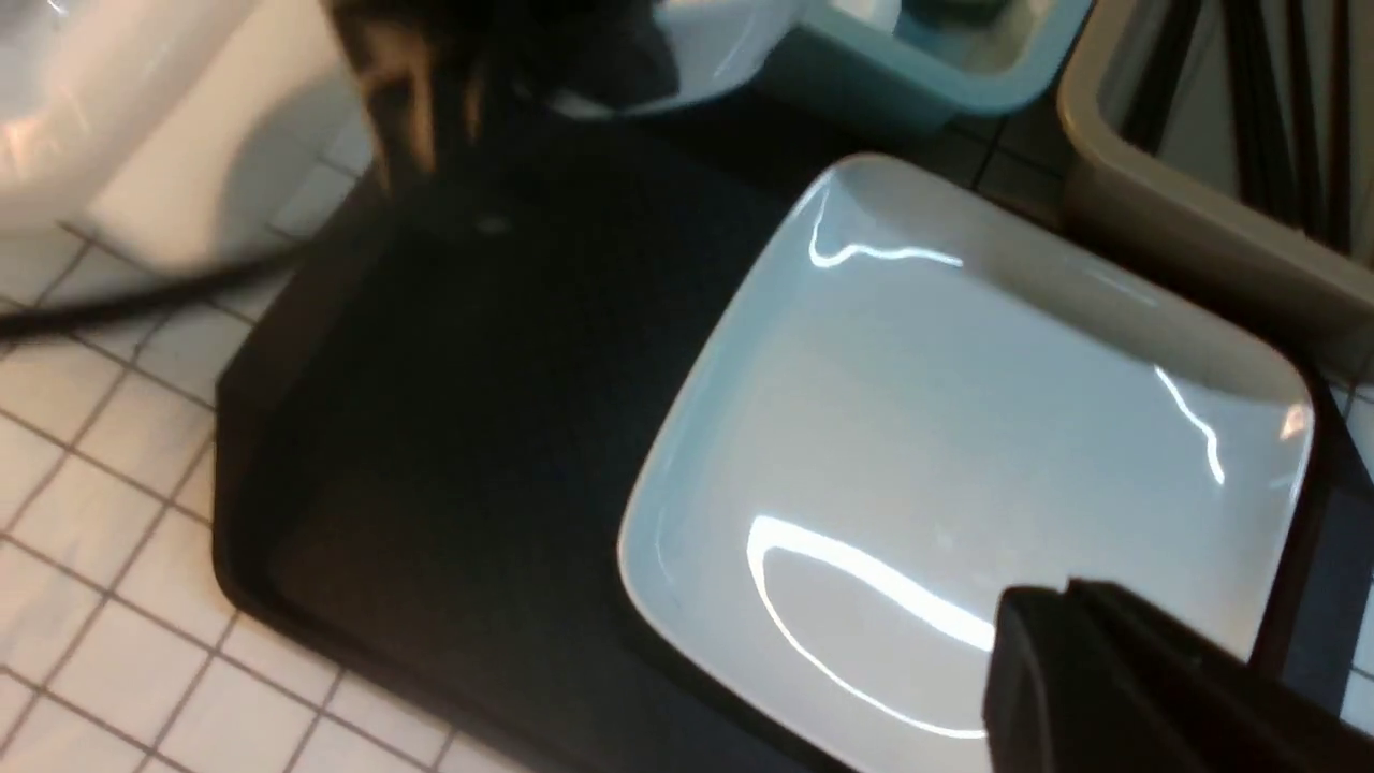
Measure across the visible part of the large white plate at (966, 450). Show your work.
True span ≈ 25.1 cm
Opposite edges: (691, 371), (1252, 651)
Apparent span = √((1252 - 691)² + (651 - 371)²) = 627 px
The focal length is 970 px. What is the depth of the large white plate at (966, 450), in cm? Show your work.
Distance from the camera = focal length × true span / apparent span = 970 × 25.1 / 627 = 38.8 cm
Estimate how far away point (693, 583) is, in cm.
38.7
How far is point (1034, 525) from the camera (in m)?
0.41
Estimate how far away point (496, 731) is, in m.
0.37
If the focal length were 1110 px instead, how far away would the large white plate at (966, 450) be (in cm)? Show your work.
Distance from the camera = focal length × true span / apparent span = 1110 × 25.1 / 627 = 44.4 cm
